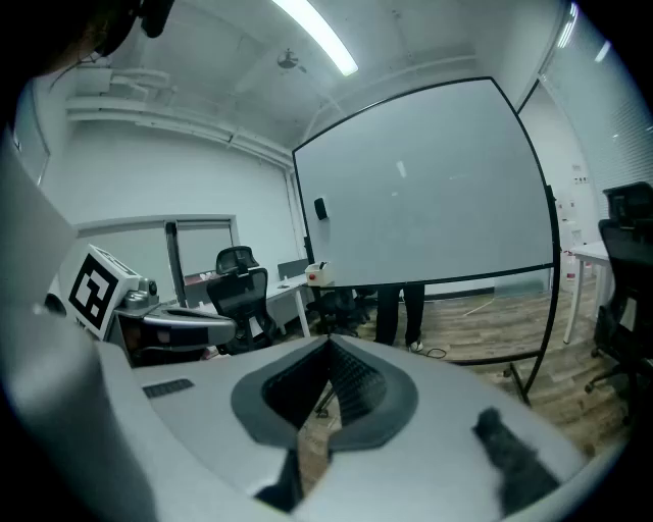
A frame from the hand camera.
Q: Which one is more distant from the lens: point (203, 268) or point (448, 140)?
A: point (203, 268)
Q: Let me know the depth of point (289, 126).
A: 7.6 ft
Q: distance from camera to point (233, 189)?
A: 6.2 ft
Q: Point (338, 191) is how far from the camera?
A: 2.4 ft
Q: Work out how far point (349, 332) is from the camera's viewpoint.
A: 5.8 ft
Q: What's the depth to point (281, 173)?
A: 8.9 ft
